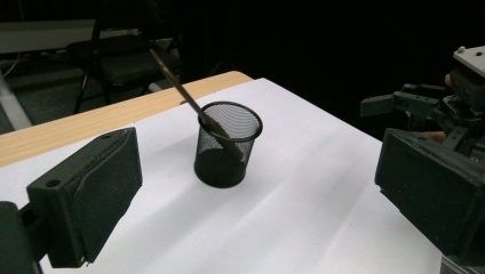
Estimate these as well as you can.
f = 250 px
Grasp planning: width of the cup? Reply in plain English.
That'd be about 7.4 centimeters.
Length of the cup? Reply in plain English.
My estimate is 12.8 centimeters.
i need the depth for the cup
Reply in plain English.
Maybe 32.5 centimeters.
